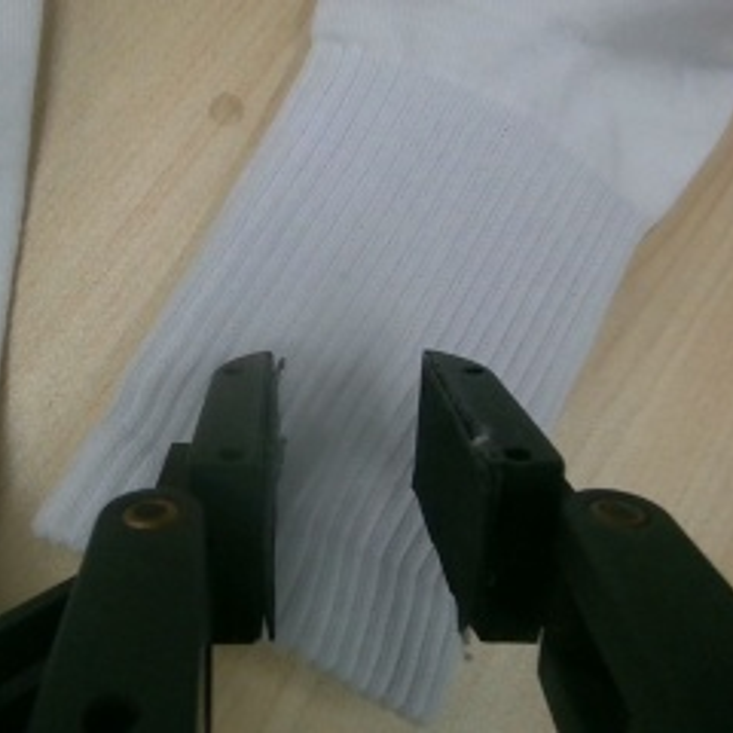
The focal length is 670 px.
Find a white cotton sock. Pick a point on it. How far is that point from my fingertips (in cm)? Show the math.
Where the fingertips would meet: pixel (340, 410), depth ~ 11.4 cm
White cotton sock: pixel (487, 142), depth ~ 13.1 cm
Ahead = object depth - fingertip depth = 13.1 - 11.4 = 1.7 cm
Right of the fingertips ~ 3.1 cm
Down from the fingertips ~ -5.2 cm
Distance = sqrt(ahead**2 + right**2 + down**2) = sqrt(1.7**2 + 3.1**2 + (-5.2)**2) = 6.3 cm
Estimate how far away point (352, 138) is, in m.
0.126
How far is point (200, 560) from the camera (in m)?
0.061
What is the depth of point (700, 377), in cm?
13.3
